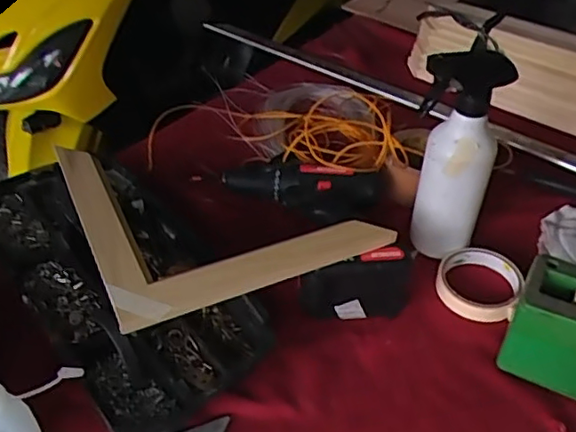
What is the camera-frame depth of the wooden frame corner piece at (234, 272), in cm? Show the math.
Edge pixels: (57, 156), (396, 240)
Real span across the line of sight ≈ 35.7 cm
Span in the image = √((396 - 57)² + (240 - 156)²) = 349 px
Focal length ≈ 600 px
Distance = focal length × real span / span in the image = 600 × 35.7 / 349 = 61.4 cm
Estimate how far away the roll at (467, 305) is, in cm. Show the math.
Edge pixels: (434, 283), (524, 283)
Real span across the line of sight ≈ 9.4 cm
Span in the image = 524 - 434 = 90 px
Distance = focal length × real span / span in the image = 600 × 9.4 / 90 = 62.7 cm
